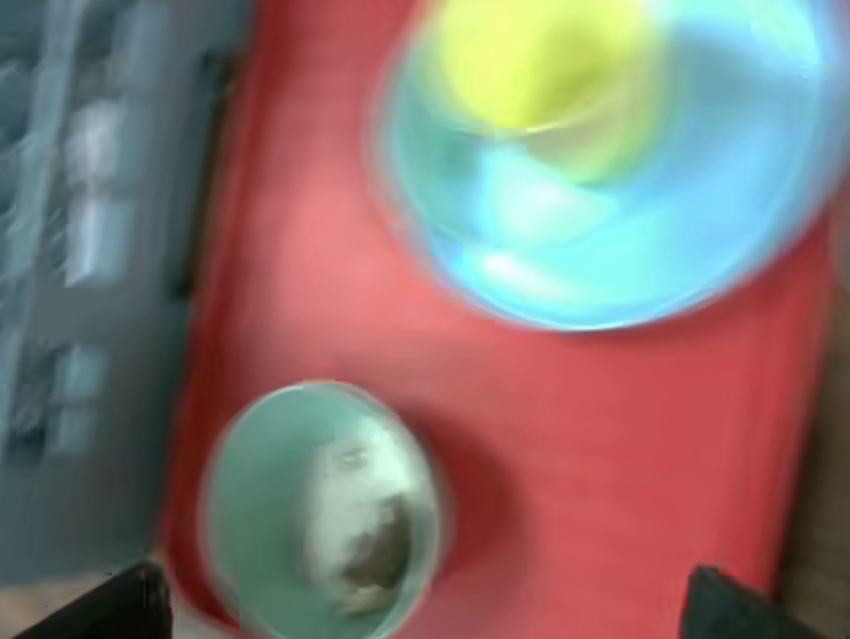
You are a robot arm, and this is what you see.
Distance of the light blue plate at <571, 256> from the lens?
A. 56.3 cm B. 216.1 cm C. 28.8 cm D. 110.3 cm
C.
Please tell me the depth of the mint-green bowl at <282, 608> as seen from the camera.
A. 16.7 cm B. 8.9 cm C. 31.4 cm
C.
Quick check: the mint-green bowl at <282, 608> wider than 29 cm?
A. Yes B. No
B.
